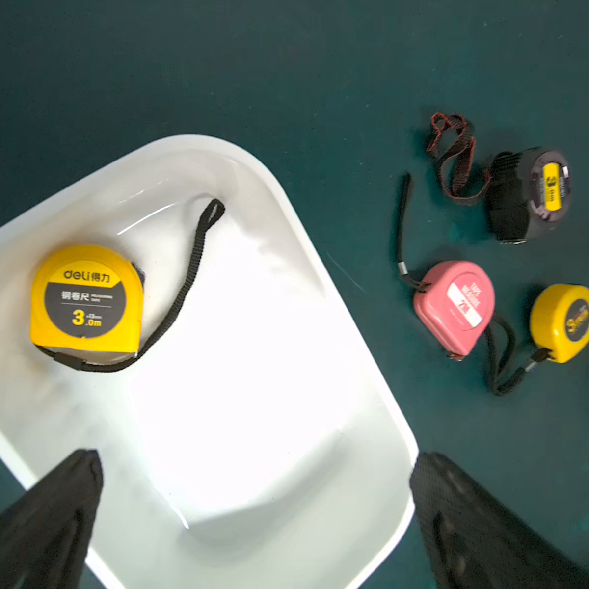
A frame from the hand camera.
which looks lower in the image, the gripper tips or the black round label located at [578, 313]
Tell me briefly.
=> In the image, the gripper tips appear lower than the black round label located at [578, 313].
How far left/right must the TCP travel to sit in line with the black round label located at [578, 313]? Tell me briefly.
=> 10.6 inches to the right.
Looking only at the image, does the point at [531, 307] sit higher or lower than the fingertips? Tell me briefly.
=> In the image, the point at [531, 307] appears higher than the fingertips.
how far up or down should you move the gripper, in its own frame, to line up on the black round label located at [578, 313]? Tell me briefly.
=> Shift 2.2 inches down.
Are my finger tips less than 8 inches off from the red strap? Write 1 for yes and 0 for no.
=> 0
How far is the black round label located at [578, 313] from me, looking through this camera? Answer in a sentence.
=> The camera is 10.9 inches from the black round label located at [578, 313].
